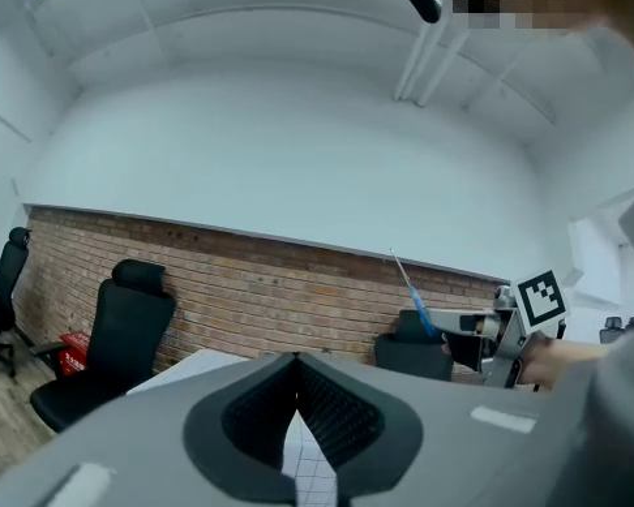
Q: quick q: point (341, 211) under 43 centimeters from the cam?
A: no
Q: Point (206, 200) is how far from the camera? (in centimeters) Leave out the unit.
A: 95.0
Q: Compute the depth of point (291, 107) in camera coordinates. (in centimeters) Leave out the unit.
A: 116.0
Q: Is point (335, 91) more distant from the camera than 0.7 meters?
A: yes
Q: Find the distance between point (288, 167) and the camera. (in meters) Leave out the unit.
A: 1.051
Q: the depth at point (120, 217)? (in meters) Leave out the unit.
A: 0.981
